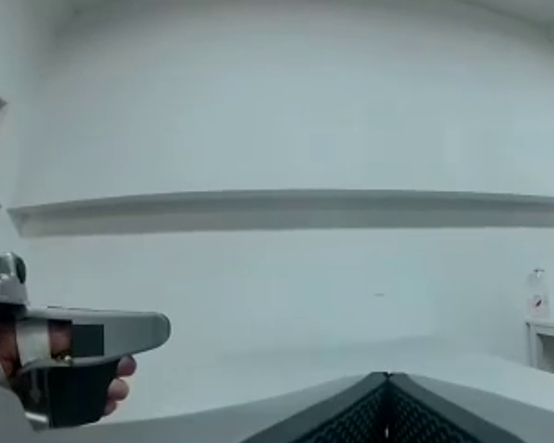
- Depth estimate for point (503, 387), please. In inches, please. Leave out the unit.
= 16.1
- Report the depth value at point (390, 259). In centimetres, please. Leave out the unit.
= 123.8
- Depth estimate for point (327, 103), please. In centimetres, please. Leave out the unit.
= 139.6
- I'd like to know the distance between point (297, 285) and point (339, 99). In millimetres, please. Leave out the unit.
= 969
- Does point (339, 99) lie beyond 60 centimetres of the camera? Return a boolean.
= true
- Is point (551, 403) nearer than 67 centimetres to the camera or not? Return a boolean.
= true
